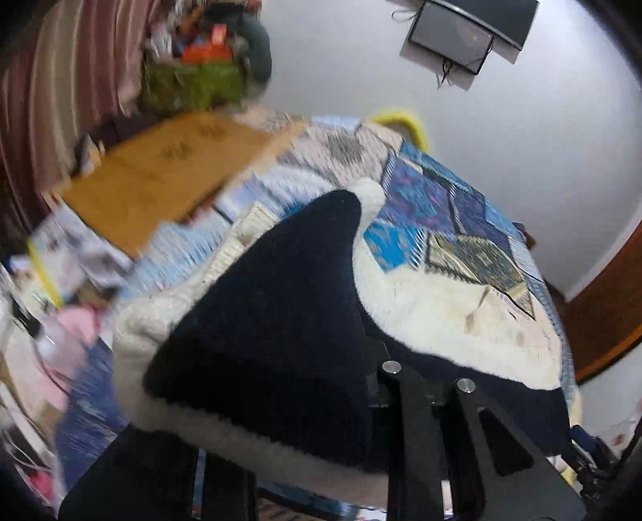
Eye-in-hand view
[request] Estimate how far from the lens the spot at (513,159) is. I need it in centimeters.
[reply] 106cm
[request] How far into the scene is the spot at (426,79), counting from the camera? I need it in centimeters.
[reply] 97cm
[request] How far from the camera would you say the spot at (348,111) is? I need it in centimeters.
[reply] 124cm
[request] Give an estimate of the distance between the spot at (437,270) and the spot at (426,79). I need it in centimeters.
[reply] 124cm
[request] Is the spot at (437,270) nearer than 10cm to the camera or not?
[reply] No
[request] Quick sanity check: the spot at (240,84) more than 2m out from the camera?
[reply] No
